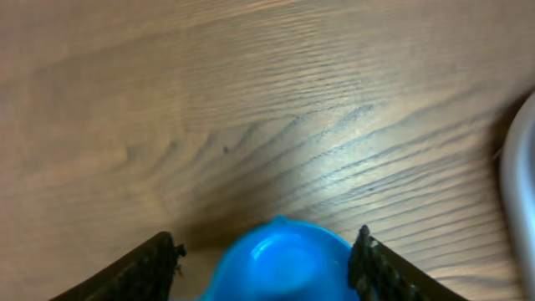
Q: Up or down, and how much, to bring the fingers in line with the small blue scoop at pixel 285,262 in the wrist camera picture?
A: Down: 0.073 metres
Q: Where along the depth axis is the small blue scoop at pixel 285,262, counting from the camera?
A: Approximately 0.179 metres
Q: Is the small blue scoop at pixel 285,262 on the gripper's right or left side?
A: Right
